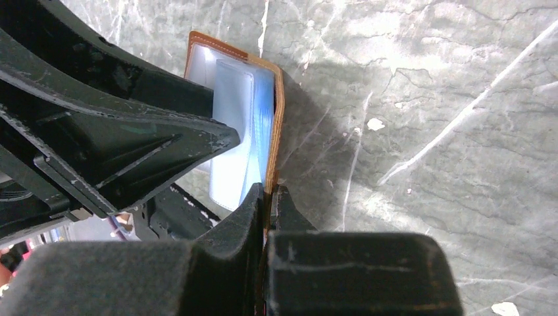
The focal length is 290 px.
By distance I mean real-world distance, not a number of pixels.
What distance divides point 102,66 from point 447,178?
0.608 feet

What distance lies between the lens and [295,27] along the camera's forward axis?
0.161 meters

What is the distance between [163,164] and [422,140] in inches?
5.45

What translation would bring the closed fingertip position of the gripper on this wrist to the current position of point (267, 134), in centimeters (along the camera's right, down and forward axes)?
(-0.3, -3.0, 0.2)

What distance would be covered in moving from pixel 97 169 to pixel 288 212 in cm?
10.4

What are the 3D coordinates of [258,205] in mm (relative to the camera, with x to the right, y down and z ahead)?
(-10, 19, 112)

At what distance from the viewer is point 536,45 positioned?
10.3 cm

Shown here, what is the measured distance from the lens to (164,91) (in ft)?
0.565

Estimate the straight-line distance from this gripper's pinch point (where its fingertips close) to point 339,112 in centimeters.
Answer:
5.7

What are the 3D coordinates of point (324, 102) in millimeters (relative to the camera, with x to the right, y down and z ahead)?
(23, -31, 163)

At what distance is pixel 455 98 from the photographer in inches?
4.83

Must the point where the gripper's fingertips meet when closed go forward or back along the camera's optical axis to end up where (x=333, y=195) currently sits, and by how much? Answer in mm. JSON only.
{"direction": "forward", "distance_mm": 27}

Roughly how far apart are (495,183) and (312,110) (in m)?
0.097

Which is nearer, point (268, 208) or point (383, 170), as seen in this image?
point (268, 208)

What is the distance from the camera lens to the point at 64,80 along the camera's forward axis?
0.115 meters

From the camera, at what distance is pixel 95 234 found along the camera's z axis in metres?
0.500

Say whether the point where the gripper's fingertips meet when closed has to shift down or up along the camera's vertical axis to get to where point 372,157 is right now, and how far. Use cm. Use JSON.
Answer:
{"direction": "up", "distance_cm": 1.8}

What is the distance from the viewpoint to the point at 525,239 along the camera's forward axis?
0.121 m

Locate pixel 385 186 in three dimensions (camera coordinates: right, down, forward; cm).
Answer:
(5.5, 1.6, 15.4)

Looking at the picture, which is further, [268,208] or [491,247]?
[491,247]

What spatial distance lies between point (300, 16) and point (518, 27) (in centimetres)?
9.9

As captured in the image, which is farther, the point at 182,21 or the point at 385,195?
the point at 182,21

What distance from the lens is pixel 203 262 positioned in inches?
1.51

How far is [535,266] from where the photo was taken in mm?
121

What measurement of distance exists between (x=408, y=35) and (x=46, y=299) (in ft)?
0.474

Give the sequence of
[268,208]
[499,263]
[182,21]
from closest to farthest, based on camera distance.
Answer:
[268,208] → [499,263] → [182,21]

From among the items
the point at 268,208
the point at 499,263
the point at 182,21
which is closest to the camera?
the point at 268,208
